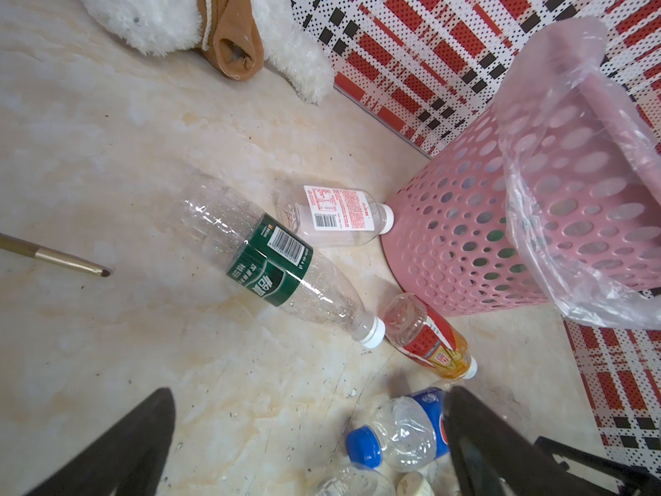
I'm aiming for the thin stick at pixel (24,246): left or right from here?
From what I can see, left.
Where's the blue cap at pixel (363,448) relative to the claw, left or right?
Right, judging by the image.
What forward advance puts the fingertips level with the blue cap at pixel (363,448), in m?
Looks like 0.080 m.
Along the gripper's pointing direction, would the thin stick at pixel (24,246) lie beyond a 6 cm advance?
Yes
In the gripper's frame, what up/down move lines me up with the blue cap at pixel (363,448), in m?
Go 0.170 m down.
